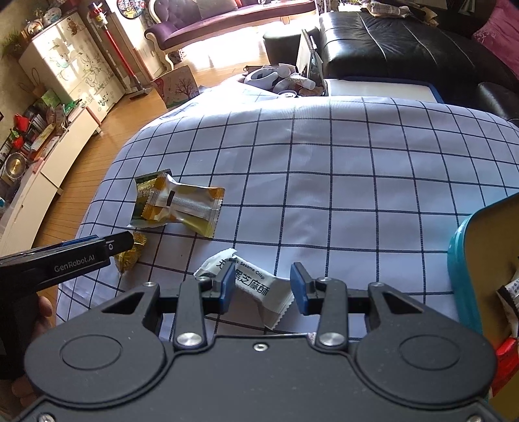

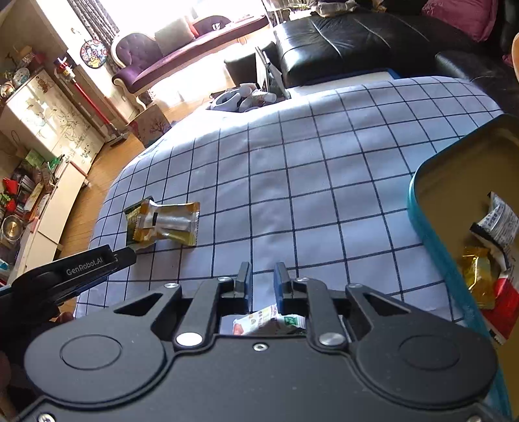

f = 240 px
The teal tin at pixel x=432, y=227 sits 14 centimeters from the camera.
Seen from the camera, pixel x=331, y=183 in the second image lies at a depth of 22 centimeters.
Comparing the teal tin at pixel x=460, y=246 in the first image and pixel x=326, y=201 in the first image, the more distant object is pixel x=326, y=201 in the first image.
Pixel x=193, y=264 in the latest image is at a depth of 24 centimeters.
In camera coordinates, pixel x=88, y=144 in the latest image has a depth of 204 centimeters.
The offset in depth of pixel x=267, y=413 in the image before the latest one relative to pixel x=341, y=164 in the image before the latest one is -18 centimeters.
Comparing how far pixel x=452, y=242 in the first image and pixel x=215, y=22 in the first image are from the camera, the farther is pixel x=215, y=22 in the first image.
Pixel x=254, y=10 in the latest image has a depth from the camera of 188 centimeters.
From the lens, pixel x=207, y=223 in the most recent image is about 25 centimeters away.
